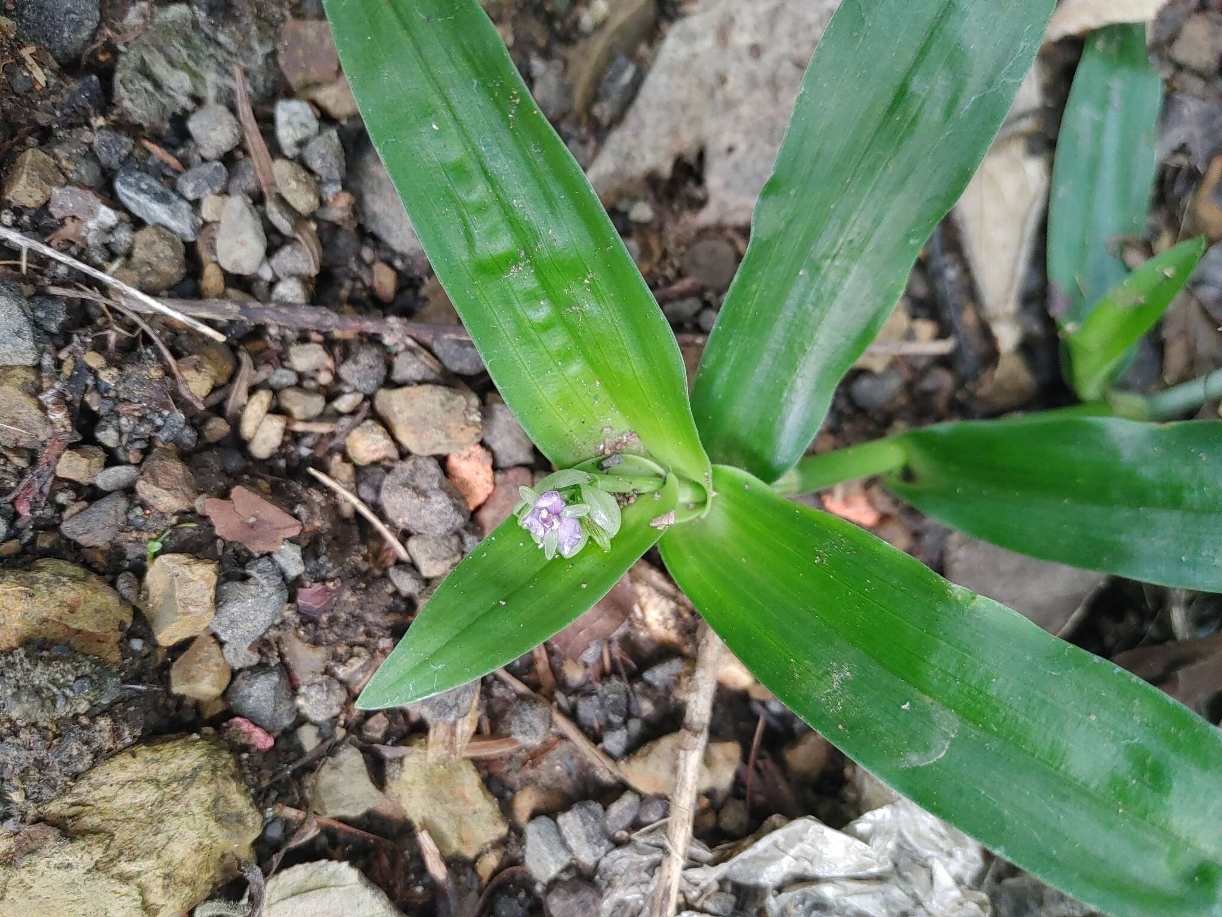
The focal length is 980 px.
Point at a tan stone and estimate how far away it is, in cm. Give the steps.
Position in the image: (446, 801)
Endpoints: (398, 759), (491, 842)
Size in pixels = sqrt((491 - 398)**2 + (842 - 759)**2) = 125 px
True size ~ 2.0 cm
Distance = focal length * true size / size in pixels = 980 * 2.0 / 125 = 15.7 cm
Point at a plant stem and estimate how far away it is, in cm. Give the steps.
Position in the image: (841, 466)
Endpoints: (772, 486), (903, 449)
Size in pixels = sqrt((903 - 772)**2 + (486 - 449)**2) = 136 px
True size ~ 2.5 cm
Distance = focal length * true size / size in pixels = 980 * 2.5 / 136 = 18.0 cm
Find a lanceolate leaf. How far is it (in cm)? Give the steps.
Position in the image: (507, 604)
Endpoints: (358, 702), (676, 492)
Size in pixels = sqrt((676 - 358)**2 + (702 - 492)**2) = 381 px
True size ~ 5.5 cm
Distance = focal length * true size / size in pixels = 980 * 5.5 / 381 = 14.1 cm
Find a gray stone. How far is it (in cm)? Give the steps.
Position in the image: (383, 205)
Endpoints: (357, 153), (412, 256)
Size in pixels = sqrt((412 - 357)**2 + (256 - 153)**2) = 117 px
True size ~ 2.1 cm
Distance = focal length * true size / size in pixels = 980 * 2.1 / 117 = 17.6 cm
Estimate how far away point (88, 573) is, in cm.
14.1
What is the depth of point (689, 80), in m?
0.196
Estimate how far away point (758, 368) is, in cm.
16.0
